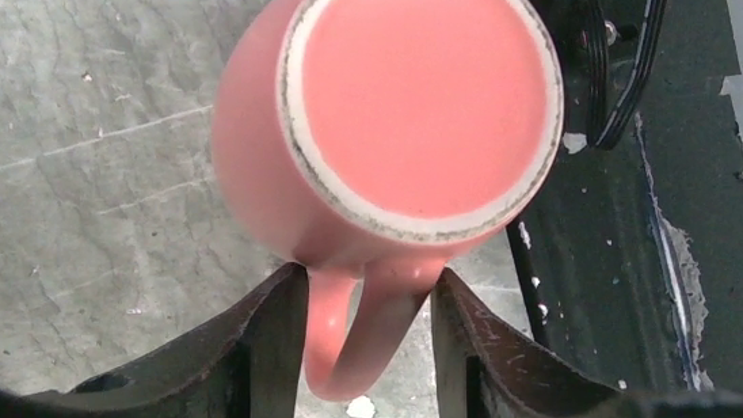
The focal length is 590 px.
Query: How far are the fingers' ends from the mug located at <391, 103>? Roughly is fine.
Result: Approximately 6 centimeters.
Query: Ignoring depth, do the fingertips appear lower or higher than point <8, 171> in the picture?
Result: Lower.
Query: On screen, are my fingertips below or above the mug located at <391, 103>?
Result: Below.
